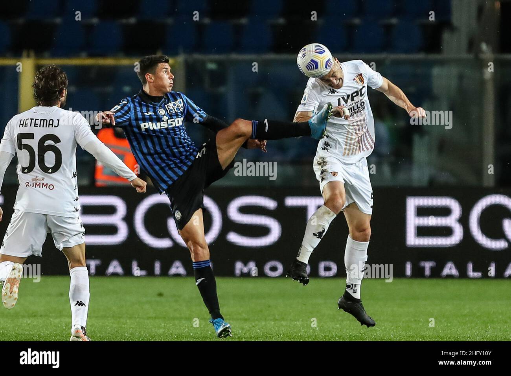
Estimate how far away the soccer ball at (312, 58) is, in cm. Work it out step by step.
Opposite edges: (296, 60), (333, 60)
True size ≈ 24.4 cm
Size in the image = 333 - 296 = 37 px
Focal length ≈ 870 px
Distance from the camera = focal length · true size / size in the image = 870 · 24.4 / 37 = 573.7 cm
